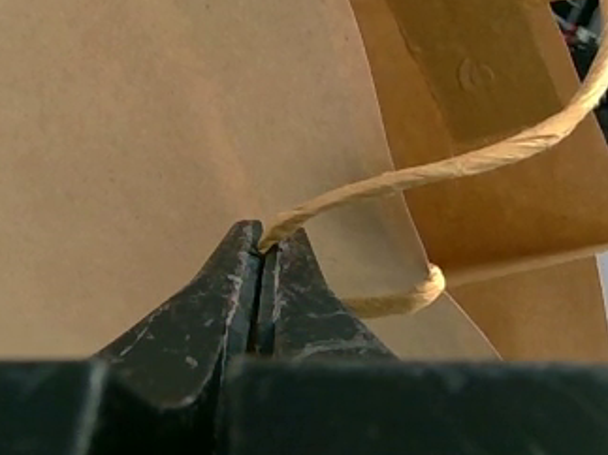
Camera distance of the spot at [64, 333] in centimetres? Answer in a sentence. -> The spot at [64, 333] sits about 22.0 centimetres away.
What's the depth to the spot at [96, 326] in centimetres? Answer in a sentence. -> I'd say 20.9 centimetres.
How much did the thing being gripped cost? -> I can't tell its price from a photo.
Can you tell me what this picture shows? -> A dark, scuffed gripper is pinching a twisted tan cord, with brown paper or cardboard surfaces behind it.
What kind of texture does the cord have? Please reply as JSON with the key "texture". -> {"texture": "twisted"}
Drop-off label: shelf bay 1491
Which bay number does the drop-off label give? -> Bay 1491
